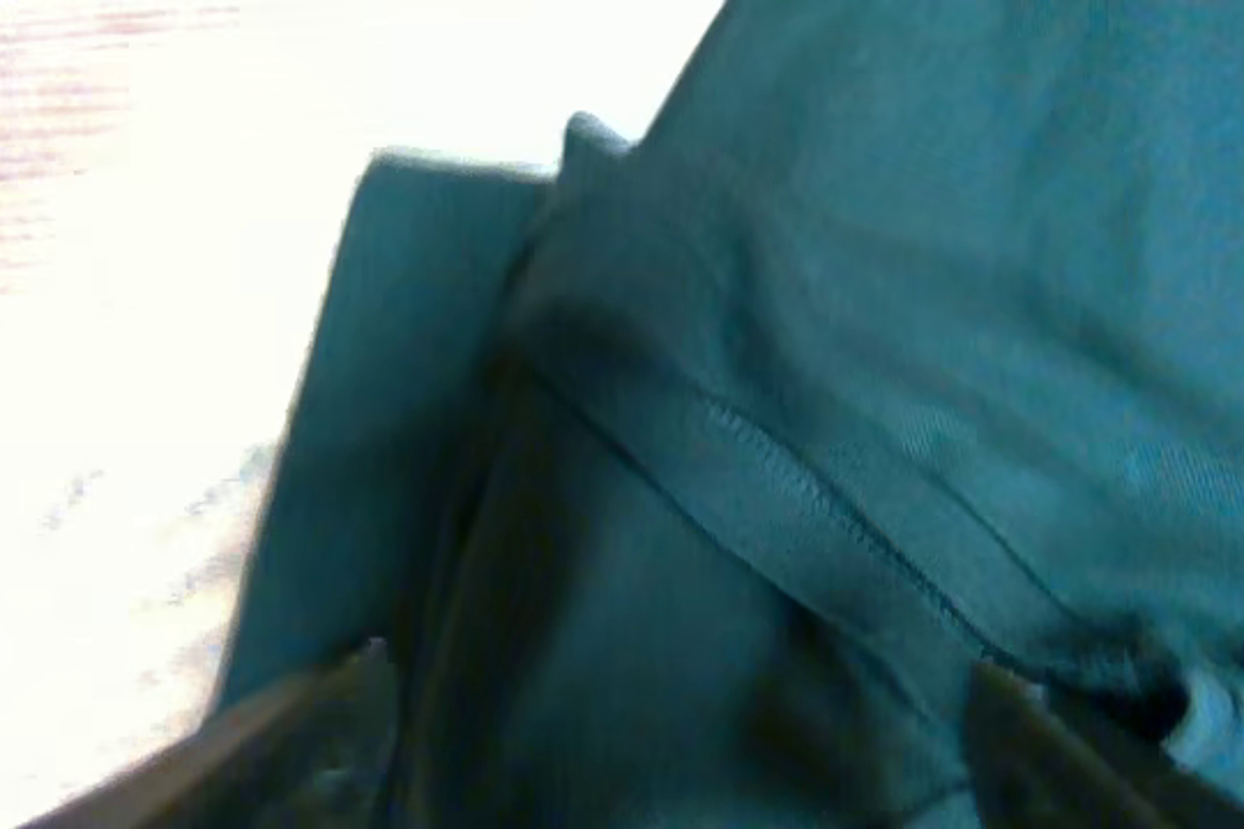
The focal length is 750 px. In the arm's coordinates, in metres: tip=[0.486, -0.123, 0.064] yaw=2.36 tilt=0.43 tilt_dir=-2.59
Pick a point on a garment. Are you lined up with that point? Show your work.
Garment: pixel (941, 388)
Going straight down, the gripper lands at: (649, 569)
Gap right in the picture ≈ 0.062 m
Gap up in the picture ≈ 0.038 m
Picture right, in the arm's axes = (cos(yaw), sin(yaw)) = (cos(2.36), sin(2.36)) = (-0.710, 0.704)
Picture up, in the arm's axes = (-sin(yaw), cos(yaw)) = (-0.704, -0.710)
Move = gap right · picture right + gap up · picture up = 0.062 · (-0.710, 0.704) + 0.038 · (-0.704, -0.710) = (-0.071, 0.017) m
Target = tip + move = (0.486, -0.123) + (-0.071, 0.017) = (0.415, -0.106) m
Distance to move = √((-0.071)² + 0.017²) = 0.073 m
Lined up (within 0.02 m)? 0.073 ≥ 0.02, so no
